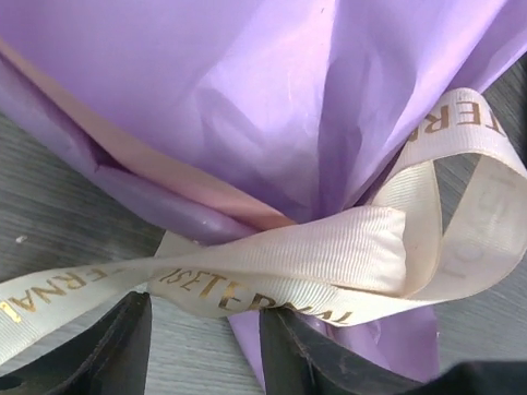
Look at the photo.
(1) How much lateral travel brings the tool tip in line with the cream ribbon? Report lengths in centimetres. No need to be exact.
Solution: 5 cm to the right.
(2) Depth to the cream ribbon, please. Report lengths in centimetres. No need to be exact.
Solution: Approx. 12 cm.
